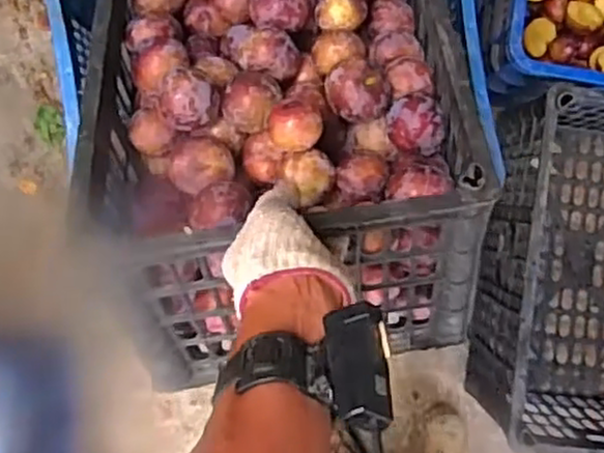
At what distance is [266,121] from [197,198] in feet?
0.328

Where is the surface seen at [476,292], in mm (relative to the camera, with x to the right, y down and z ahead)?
(299, 110, 1224)

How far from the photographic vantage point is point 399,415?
125.7cm

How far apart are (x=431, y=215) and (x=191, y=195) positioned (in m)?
0.233

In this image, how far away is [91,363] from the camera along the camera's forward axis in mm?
1208

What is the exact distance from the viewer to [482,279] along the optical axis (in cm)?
121.7

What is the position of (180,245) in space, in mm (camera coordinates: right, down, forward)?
(-91, 12, 593)

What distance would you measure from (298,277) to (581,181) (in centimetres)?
88.7

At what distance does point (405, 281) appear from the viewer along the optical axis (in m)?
0.704

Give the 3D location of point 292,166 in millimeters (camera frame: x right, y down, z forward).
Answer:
(-6, -59, 697)

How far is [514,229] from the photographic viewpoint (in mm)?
1057

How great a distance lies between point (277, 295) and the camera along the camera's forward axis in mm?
487

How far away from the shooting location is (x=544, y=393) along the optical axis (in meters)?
1.236

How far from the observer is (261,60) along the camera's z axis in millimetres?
727

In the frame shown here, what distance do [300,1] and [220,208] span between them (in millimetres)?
249

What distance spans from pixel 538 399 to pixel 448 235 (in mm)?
663

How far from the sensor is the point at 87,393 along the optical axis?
1.190m
